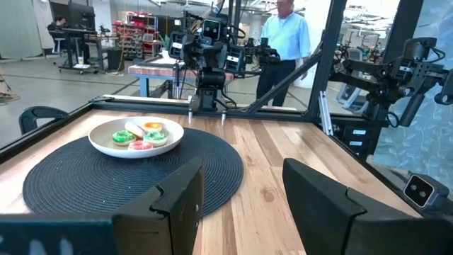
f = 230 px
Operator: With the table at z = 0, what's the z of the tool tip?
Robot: 0.184 metres
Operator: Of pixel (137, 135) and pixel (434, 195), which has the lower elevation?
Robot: pixel (137, 135)
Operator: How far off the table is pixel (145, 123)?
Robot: 0.030 metres
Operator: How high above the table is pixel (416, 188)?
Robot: 0.037 metres
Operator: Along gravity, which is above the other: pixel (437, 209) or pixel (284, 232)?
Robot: pixel (437, 209)
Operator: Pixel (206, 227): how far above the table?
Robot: 0.000 metres
